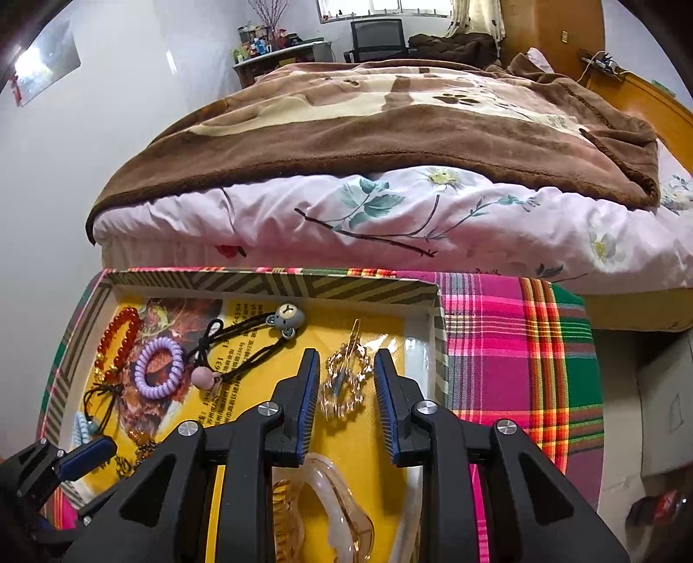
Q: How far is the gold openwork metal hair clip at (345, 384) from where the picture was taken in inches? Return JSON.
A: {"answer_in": 5.4}
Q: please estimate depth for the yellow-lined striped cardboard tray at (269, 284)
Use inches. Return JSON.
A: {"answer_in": 6.5}
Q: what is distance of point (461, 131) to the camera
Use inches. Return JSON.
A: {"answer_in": 16.9}
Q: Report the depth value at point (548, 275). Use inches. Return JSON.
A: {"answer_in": 11.4}
